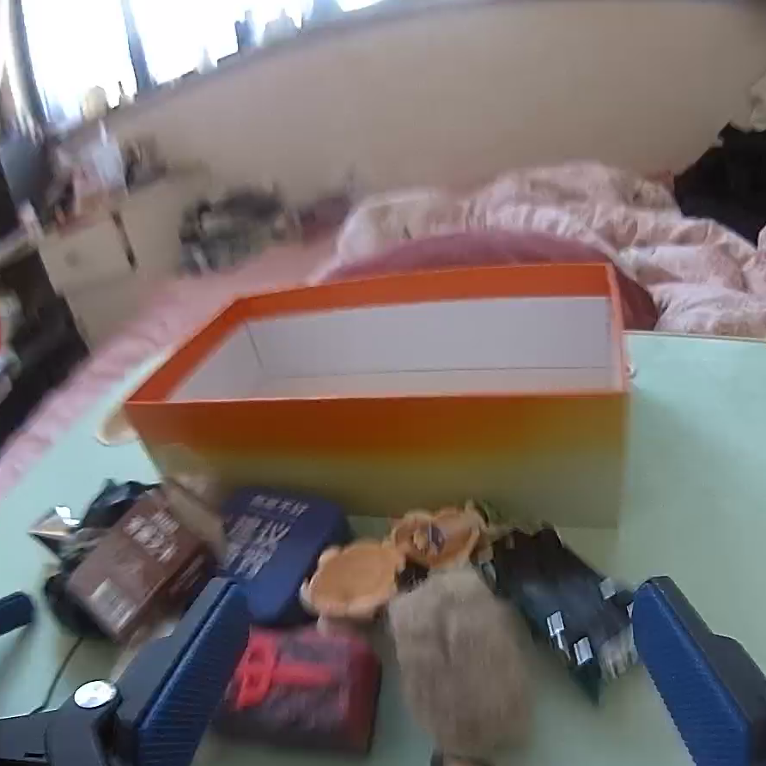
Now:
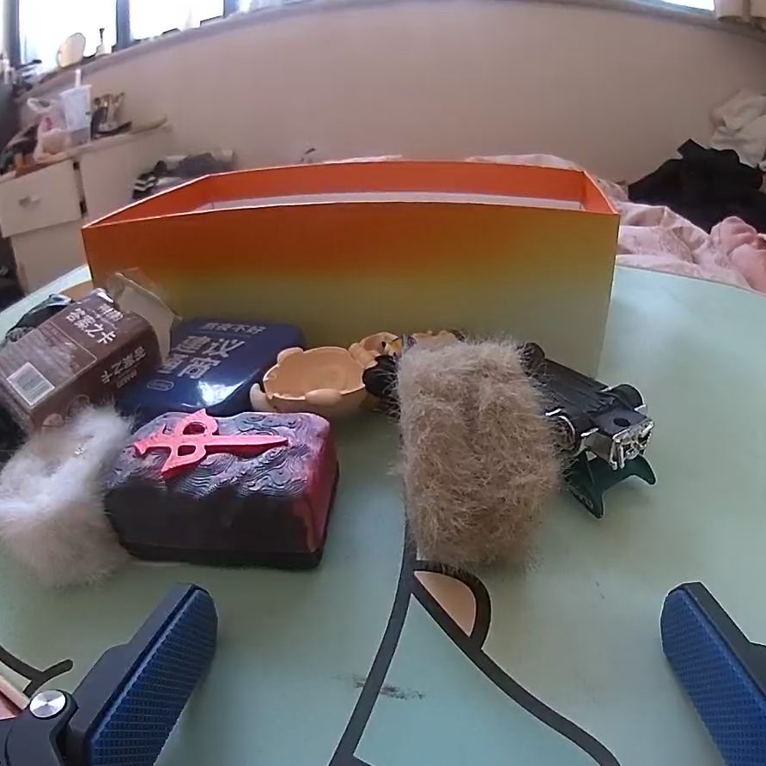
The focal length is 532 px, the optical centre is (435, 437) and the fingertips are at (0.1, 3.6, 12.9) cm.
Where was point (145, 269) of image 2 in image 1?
[190, 444]
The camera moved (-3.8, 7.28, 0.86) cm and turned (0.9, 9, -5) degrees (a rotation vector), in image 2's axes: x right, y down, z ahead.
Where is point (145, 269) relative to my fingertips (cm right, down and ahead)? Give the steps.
In image 1: (190, 444)
Lens distortion: too large to triangulate
Estimated depth ≈ 20.1 cm
Right of the camera ≈ -12.8 cm
Down from the camera ≈ -7.5 cm
Offset = (right, down, depth) - fingertips = (-12.8, -7.5, 20.1) - (0.1, 3.6, 12.9) = (-12.9, -11.1, 7.2) cm
Is that point where the fingertips would close? no
